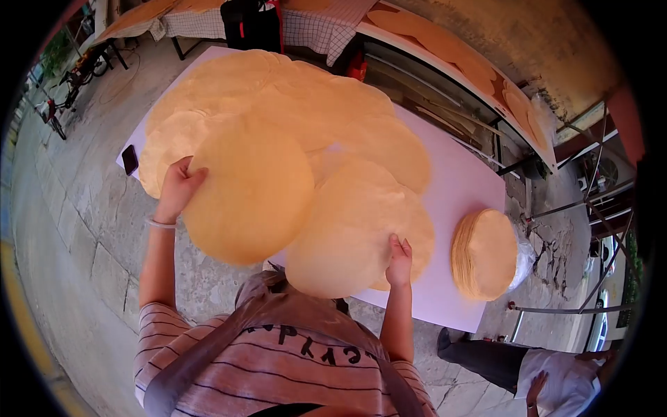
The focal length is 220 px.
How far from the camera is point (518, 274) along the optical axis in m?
1.006

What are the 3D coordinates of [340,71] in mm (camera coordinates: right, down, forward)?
(111, -1029, 1352)

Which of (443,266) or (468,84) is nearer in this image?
(443,266)

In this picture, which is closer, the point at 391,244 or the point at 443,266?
the point at 391,244

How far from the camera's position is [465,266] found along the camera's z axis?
0.631m

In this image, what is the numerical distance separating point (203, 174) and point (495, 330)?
8.739 feet

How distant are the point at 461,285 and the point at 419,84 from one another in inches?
79.24

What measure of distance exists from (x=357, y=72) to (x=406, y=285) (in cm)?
152.5

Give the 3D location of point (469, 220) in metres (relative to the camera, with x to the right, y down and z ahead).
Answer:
(0.553, 0.038, 0.689)

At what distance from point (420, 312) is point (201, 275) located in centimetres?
132.0

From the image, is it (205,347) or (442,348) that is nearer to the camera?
(205,347)

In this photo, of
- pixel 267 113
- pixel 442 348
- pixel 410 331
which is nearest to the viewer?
pixel 410 331

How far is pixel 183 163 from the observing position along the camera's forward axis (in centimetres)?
29.7

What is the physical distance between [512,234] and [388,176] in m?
0.711

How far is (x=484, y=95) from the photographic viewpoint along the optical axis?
980 millimetres

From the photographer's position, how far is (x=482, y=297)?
23.92 inches

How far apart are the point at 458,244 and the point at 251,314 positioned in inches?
28.93

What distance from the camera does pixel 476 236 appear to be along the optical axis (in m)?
0.626

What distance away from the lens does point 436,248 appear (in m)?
0.765

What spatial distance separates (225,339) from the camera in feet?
0.646

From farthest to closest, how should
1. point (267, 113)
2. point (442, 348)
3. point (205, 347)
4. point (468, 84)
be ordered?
point (442, 348), point (468, 84), point (267, 113), point (205, 347)

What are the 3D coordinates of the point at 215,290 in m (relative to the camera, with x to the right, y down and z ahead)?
(-0.735, 0.536, 1.218)

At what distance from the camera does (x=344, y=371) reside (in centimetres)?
20.0
